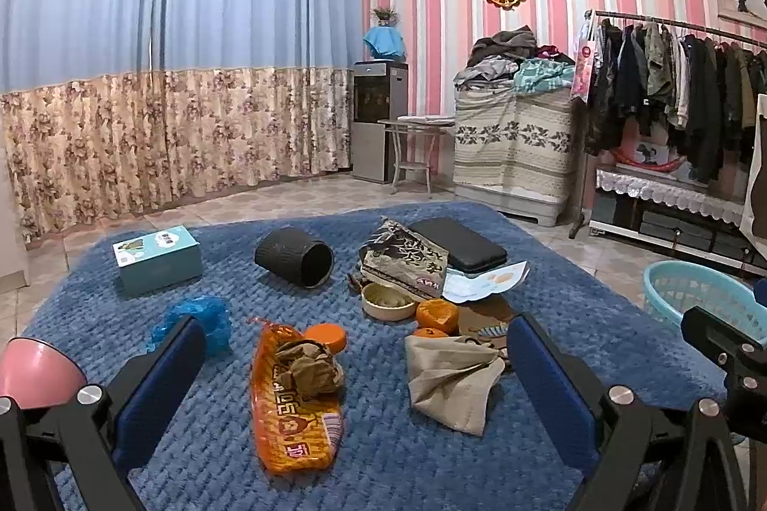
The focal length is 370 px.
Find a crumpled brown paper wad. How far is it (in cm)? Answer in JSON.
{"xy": [313, 367], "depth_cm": 25.1}
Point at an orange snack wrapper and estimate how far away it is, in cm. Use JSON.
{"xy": [295, 432], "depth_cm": 22.8}
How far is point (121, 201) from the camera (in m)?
2.076
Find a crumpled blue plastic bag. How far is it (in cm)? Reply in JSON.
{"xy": [215, 321], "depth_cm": 30.0}
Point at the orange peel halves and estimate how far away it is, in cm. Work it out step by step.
Position in the image: (438, 313)
Opposite edges: (416, 310), (458, 320)
Size in pixels = sqrt((458 - 416)**2 + (320 - 310)**2) = 43 px
True size ~ 4.1 cm
Depth = focal length * true size / size in pixels = 370 * 4.1 / 43 = 35.3 cm
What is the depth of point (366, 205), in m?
2.488
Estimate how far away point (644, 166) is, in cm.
183.1
